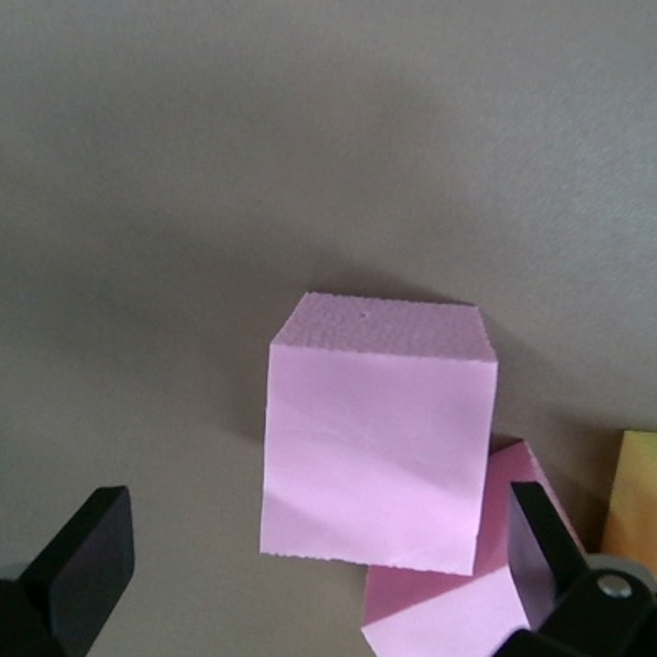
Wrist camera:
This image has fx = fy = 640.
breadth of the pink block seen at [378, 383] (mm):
58
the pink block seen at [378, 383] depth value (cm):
16
